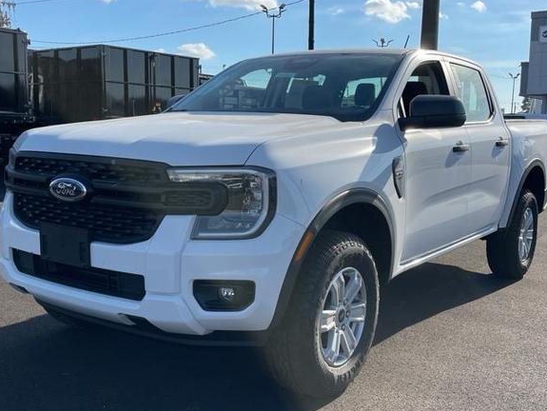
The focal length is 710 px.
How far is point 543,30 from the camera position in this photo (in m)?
43.0

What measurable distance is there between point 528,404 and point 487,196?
2171mm

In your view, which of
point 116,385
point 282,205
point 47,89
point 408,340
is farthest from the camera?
point 47,89

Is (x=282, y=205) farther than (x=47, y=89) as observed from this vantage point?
No

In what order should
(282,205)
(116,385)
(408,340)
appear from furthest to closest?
(408,340) > (116,385) > (282,205)

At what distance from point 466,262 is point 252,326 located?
468 cm

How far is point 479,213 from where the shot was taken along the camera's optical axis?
5.41 metres

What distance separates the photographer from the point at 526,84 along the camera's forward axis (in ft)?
145

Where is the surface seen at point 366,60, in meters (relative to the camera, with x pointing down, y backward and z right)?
(-0.97, -4.79, 0.63)

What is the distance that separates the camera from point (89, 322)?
3.56m

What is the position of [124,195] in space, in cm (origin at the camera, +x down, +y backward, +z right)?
(-5, -330, -70)

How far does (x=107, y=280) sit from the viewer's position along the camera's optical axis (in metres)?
3.37

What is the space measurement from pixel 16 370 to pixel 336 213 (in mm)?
2045

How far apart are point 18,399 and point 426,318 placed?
9.55 feet

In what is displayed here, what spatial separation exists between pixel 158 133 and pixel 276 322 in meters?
1.10

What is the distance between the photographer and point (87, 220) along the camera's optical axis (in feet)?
11.3

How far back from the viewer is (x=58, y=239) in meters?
3.54

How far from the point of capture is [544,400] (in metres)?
3.74

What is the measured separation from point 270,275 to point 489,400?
1475 millimetres

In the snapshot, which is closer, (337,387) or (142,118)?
(337,387)

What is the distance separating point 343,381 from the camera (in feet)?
12.1

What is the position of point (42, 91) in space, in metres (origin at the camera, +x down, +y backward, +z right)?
(-2.51, -15.65, -5.10)

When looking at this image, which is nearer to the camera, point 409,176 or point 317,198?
point 317,198
